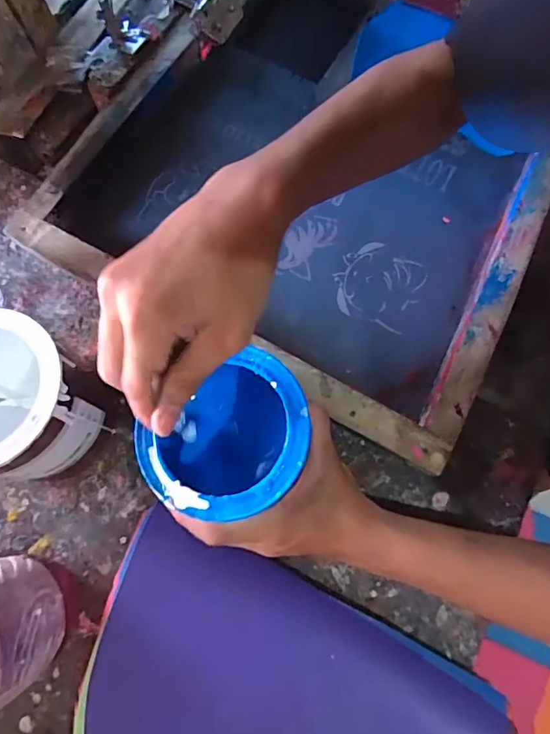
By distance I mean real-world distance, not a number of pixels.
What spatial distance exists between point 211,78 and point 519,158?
36.4cm

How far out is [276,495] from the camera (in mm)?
309

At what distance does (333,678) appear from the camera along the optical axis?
1.454ft

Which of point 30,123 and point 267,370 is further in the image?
point 30,123

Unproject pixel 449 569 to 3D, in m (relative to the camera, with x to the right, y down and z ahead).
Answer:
(0.126, 0.143, 0.372)

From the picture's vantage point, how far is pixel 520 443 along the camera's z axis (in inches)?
17.61

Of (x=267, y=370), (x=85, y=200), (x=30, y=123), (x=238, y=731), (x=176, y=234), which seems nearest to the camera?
(x=176, y=234)

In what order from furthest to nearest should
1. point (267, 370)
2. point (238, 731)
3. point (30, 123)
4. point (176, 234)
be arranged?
point (30, 123), point (238, 731), point (267, 370), point (176, 234)

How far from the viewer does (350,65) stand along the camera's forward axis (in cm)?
54.1

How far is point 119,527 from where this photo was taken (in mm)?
437

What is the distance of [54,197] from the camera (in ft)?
1.54

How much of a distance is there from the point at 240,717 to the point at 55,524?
0.21 meters

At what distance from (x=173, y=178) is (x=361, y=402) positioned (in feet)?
1.01

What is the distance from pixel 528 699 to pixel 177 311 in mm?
1117

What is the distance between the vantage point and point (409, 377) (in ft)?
1.52

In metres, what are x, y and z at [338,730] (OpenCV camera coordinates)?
(0.051, 0.287, 0.430)

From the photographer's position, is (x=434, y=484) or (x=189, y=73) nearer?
(x=434, y=484)

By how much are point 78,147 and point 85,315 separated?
6.95 inches

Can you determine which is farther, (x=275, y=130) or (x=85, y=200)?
(x=275, y=130)

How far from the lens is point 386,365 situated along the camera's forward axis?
0.47 meters

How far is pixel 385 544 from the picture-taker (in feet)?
1.24

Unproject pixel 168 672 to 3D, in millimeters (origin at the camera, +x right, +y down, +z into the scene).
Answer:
(-83, 233, 412)

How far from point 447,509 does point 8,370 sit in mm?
400
